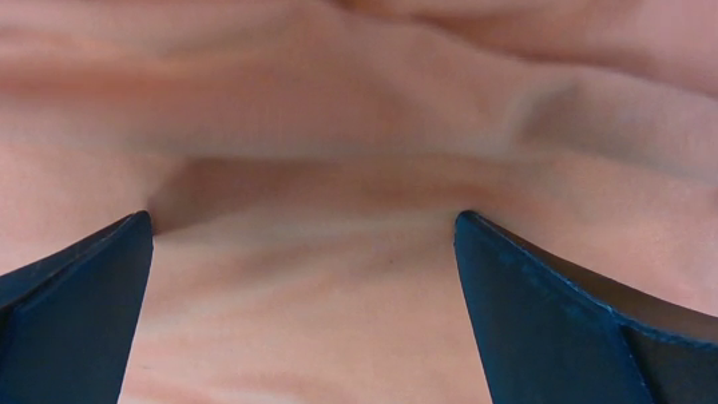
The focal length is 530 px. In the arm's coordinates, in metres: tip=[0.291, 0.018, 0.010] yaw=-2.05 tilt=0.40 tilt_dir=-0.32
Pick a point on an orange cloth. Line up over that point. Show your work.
Orange cloth: at (310, 47)
Where the gripper would land: (303, 220)
Error right in the picture ≈ 0.002 m
Error up in the picture ≈ 0.052 m
Picture right, in the arm's axes = (cos(yaw), sin(yaw)) = (cos(-2.05), sin(-2.05)) = (-0.461, -0.887)
Picture up, in the arm's axes = (-sin(yaw), cos(yaw)) = (0.887, -0.461)
Move = error right × picture right + error up × picture up = 0.002 × (-0.461, -0.887) + 0.052 × (0.887, -0.461) = (0.045, -0.026) m
Goal = tip + move = (0.291, 0.018) + (0.045, -0.026) = (0.336, -0.008) m
Length of the move = √(0.045² + (-0.026)²) = 0.052 m
Lined up to begin with (within 0.02 m)? 0.052 ≥ 0.02, so no
